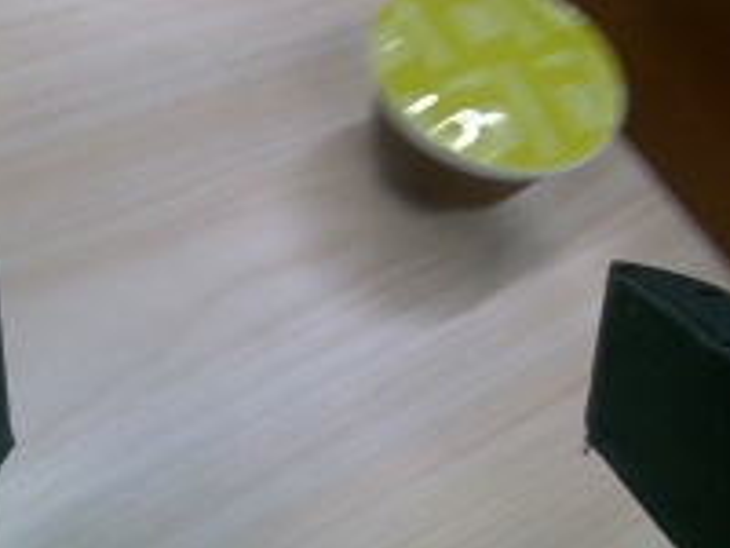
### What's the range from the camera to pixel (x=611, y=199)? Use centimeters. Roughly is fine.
21 cm

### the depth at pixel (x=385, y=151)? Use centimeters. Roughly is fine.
20 cm

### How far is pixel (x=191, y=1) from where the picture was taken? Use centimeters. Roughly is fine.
20 cm

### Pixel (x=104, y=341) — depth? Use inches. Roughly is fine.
6 in

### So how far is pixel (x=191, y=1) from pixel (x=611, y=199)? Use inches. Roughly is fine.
5 in

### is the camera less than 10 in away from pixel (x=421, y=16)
yes

